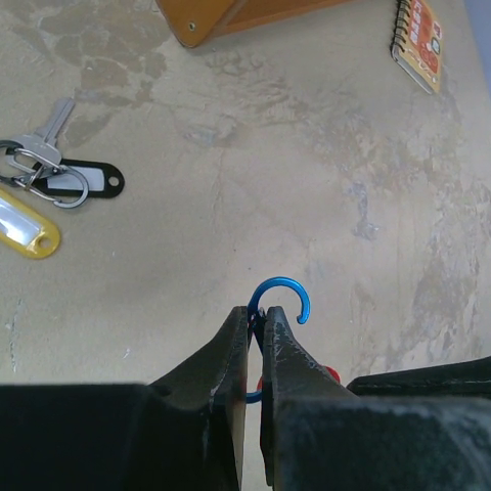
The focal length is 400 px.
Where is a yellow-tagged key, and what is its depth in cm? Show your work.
Location: (8, 220)
Edge pixels: (0, 239), (22, 203)
Size in the image = √((22 - 0)² + (239 - 203)²) = 42 px
True size ≈ 2.1 cm
Depth = focal length · true size / size in the image = 400 · 2.1 / 42 = 20.0 cm
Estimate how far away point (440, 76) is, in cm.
49.6
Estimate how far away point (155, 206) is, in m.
0.256
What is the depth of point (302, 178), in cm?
33.5
